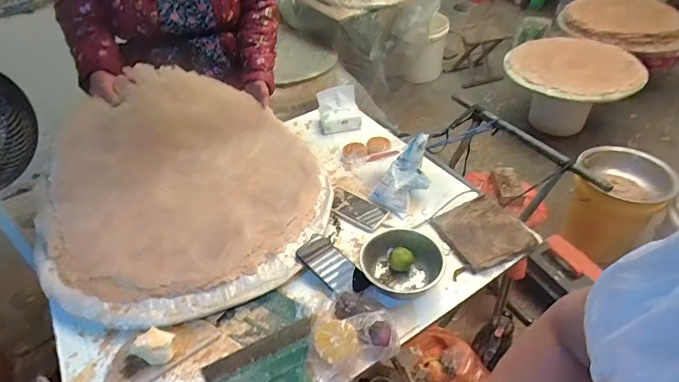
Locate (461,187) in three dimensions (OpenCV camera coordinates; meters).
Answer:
(0.304, -0.010, 1.047)

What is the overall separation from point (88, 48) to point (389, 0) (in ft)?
5.30

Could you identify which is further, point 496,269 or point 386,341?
point 496,269

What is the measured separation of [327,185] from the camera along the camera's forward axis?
41.22 inches

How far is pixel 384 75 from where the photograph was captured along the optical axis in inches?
94.53

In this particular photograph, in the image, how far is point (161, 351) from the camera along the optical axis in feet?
2.36

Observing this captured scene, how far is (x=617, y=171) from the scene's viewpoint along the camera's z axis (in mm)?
1610

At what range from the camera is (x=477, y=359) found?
4.454 feet

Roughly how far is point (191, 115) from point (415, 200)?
0.60m

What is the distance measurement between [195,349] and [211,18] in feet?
2.93

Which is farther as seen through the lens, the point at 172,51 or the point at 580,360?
the point at 172,51

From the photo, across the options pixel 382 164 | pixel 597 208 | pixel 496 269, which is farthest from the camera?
pixel 597 208

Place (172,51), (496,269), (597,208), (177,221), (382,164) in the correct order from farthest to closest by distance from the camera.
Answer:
(597,208), (172,51), (382,164), (177,221), (496,269)

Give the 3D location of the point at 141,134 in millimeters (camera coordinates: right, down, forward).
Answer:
(-476, -136, 1006)

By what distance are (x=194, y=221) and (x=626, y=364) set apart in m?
0.89

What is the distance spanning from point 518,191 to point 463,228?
53.1 centimetres

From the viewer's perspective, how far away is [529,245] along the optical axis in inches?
35.10

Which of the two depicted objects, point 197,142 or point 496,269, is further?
point 197,142

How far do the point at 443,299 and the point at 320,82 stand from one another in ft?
5.29

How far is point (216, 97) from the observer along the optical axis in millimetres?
1106

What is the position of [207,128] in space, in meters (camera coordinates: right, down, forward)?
(-0.335, -0.158, 1.061)

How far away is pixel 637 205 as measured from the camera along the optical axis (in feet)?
4.70

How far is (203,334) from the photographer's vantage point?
2.622ft
